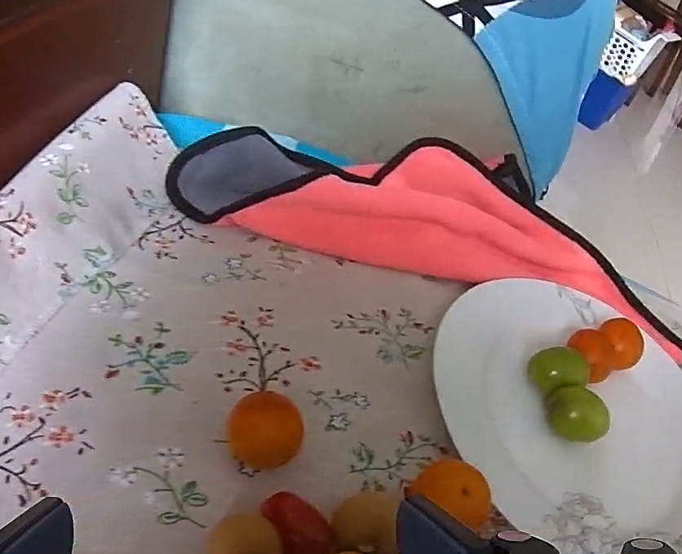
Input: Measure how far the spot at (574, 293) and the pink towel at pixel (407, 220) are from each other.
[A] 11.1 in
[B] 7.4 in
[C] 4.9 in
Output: C
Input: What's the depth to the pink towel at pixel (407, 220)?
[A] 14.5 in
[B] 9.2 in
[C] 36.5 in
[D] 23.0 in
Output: A
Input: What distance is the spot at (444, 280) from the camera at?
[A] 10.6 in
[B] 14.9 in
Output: B
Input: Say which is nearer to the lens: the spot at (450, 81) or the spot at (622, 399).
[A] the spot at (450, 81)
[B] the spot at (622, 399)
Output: B
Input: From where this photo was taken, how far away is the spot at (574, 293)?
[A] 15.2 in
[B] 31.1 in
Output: A
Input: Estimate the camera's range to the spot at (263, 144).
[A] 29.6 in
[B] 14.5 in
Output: B
